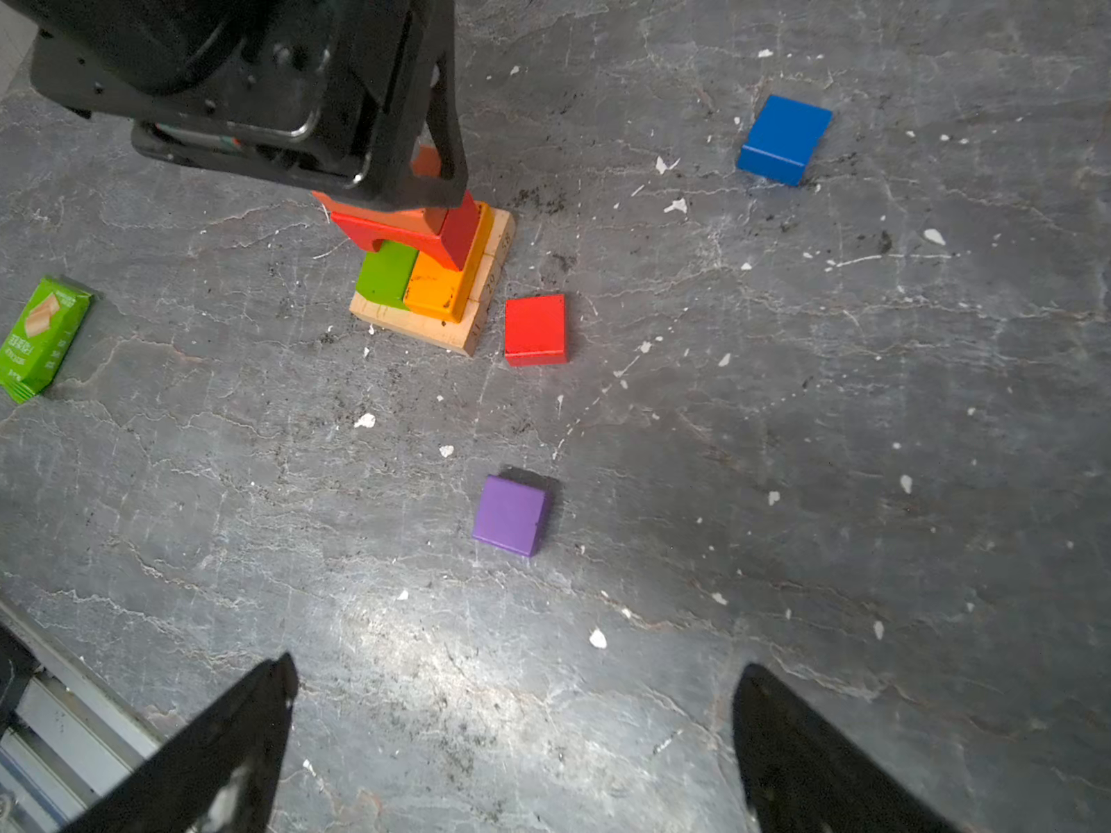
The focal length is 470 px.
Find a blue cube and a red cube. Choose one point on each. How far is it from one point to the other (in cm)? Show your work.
Blue cube: at (782, 139), depth ≈ 21.8 cm
Red cube: at (535, 328), depth ≈ 23.2 cm
Offset in the image plane ≈ 14.1 cm
Depth offset = 23.2 − 21.8 = 1.4 cm
Total distance = √(offset in the image plane² + depth offset²) = √(14.1² + 1.4²) = 14.2 cm
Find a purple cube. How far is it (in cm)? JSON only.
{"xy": [510, 514], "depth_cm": 21.7}
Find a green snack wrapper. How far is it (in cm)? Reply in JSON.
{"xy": [43, 337], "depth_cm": 32.3}
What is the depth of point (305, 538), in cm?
25.8
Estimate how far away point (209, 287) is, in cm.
31.3
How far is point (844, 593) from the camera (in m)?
0.192
